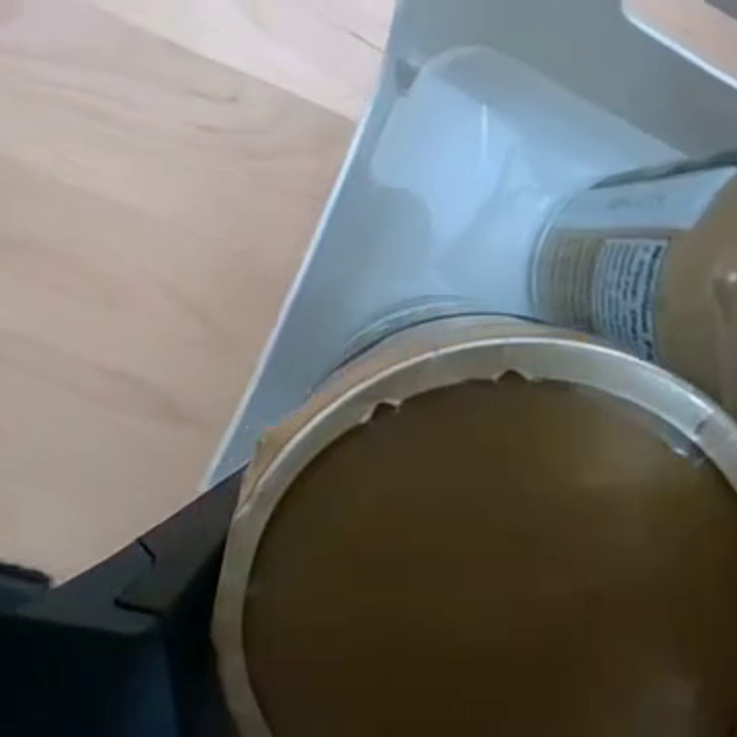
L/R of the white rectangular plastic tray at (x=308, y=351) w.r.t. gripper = left
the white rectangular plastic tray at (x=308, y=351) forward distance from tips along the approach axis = 3.8 in
